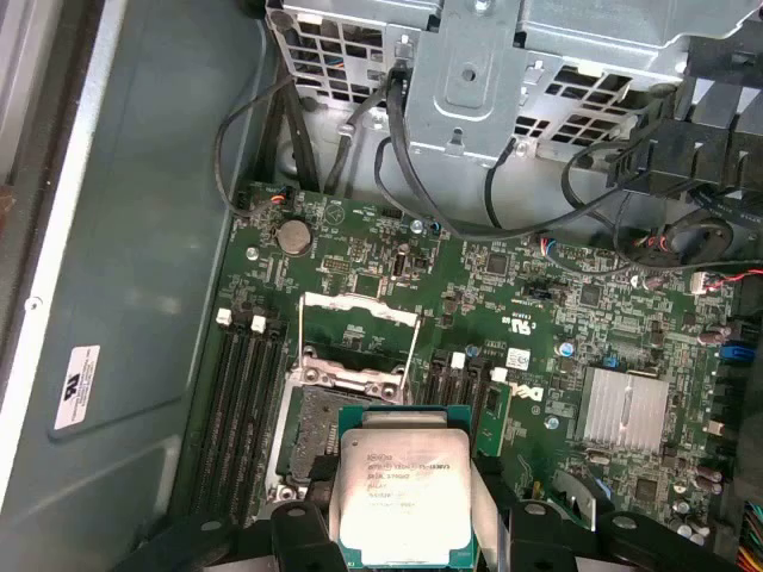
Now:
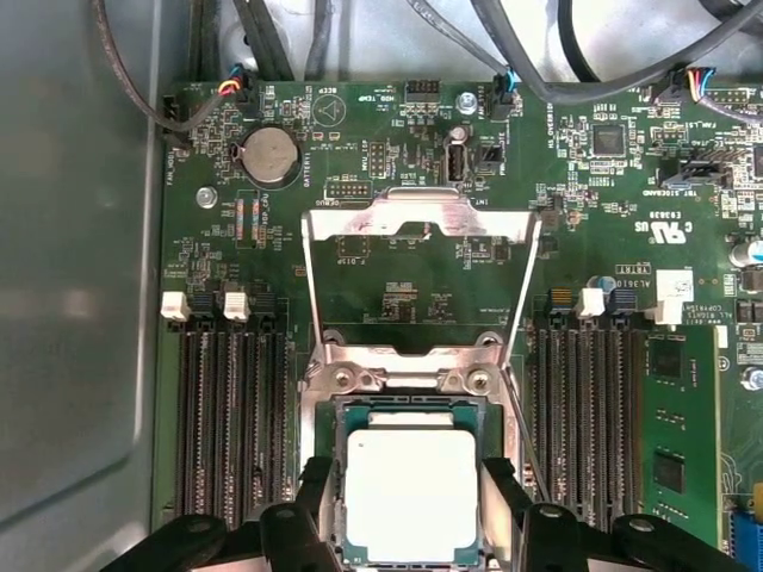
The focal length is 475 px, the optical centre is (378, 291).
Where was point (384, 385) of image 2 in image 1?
[334, 384]
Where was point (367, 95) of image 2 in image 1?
[358, 210]
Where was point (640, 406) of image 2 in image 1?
[478, 425]
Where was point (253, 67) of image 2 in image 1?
[294, 172]
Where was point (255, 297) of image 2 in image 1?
[270, 318]
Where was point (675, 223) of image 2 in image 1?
[526, 321]
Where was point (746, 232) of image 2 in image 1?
[567, 335]
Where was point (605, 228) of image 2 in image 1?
[483, 316]
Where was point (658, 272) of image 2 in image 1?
[510, 349]
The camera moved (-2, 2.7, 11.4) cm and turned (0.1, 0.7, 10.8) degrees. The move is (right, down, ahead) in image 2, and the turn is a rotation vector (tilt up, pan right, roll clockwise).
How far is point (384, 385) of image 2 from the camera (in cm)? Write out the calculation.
In image 1: (334, 384)
Lens distortion: small
With the camera's turn undone = (334, 384) rotated by (-0.1, -0.7, -10.8) degrees = (346, 392)
Parallax in x = 346 - 384 = -38 px
Pixels from centre = 346 - 378 = -32 px
Depth = (focal length * move right - pixels from centre * move ahead) / parallax = (475 * (-2) - (-32) * 11.4) / (-38) = (-950 - (-364.8)) / (-38) = -585.2 / (-38) = 15.4 cm
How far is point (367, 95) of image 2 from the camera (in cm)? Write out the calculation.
In image 1: (358, 210)
Lens distortion: small
With the camera's turn undone = (358, 210) rotated by (-0.1, -0.7, -10.8) degrees = (337, 217)
Parallax in y = 217 - 95 = 122 px
Pixels from centre = 217 - 291 = -74 px
Depth = (focal length * move down - pixels from centre * move ahead) / parallax = (475 * 2.7 - (-74) * 11.4) / 122 = (1282.5 - (-843.6)) / 122 = 2126.1 / 122 = 17.4 cm
